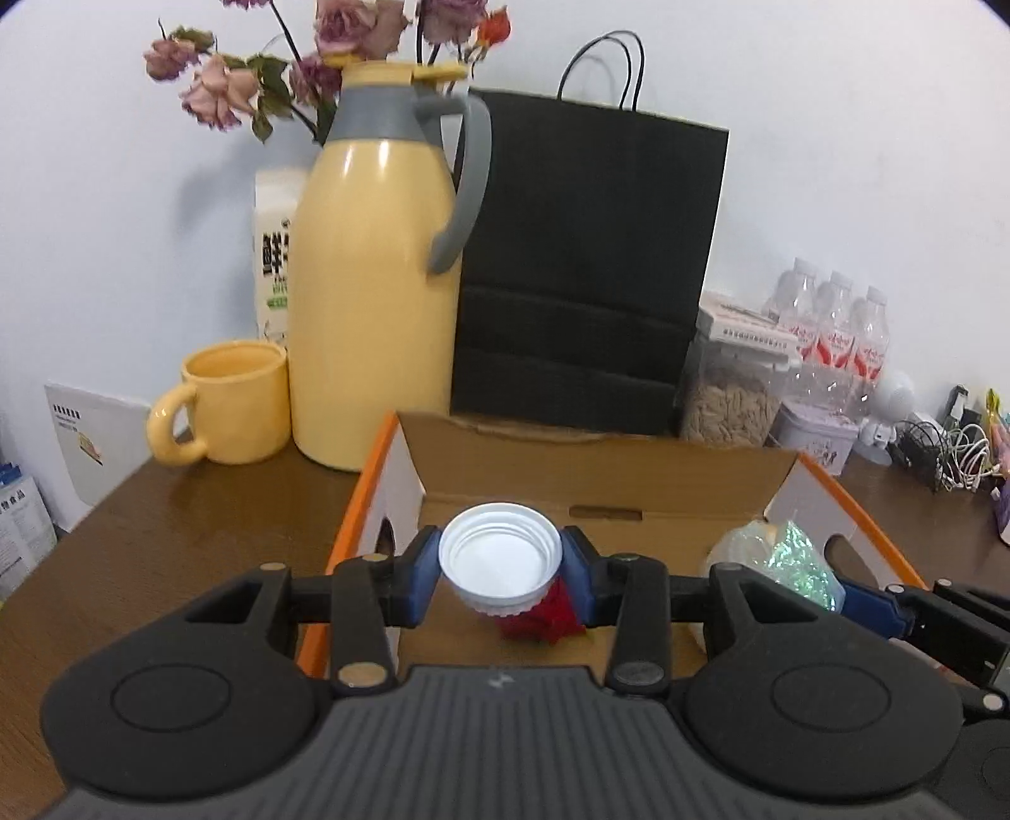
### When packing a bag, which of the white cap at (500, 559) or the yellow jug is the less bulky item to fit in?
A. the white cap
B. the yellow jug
A

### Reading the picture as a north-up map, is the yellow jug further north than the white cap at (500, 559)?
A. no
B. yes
B

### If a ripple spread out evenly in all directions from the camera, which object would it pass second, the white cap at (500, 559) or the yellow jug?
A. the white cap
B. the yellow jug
B

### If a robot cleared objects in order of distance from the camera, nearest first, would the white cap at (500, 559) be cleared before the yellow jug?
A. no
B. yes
B

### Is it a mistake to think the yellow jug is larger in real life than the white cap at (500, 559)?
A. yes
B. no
B

